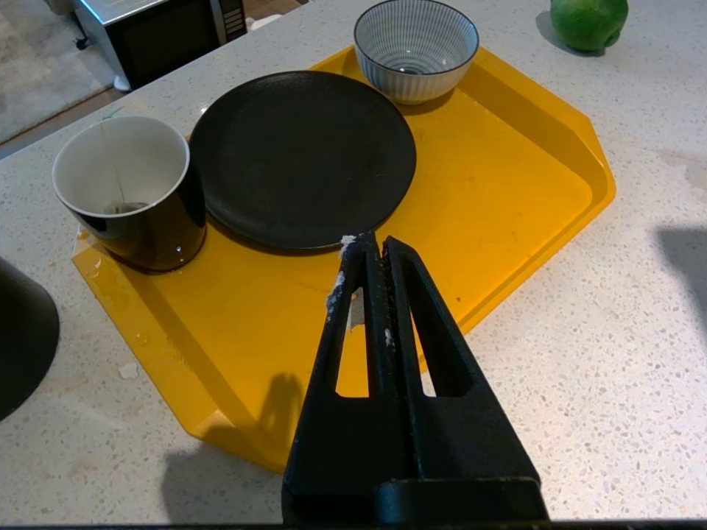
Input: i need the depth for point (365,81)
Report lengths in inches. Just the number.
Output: 19.6
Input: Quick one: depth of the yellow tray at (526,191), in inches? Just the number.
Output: 17.4
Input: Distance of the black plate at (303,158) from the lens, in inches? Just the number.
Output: 17.2
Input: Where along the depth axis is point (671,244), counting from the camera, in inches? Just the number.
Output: 16.6
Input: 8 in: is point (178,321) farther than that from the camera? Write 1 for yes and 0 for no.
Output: 1
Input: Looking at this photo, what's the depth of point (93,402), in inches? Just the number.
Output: 13.2
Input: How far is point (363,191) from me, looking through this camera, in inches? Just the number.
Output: 16.6
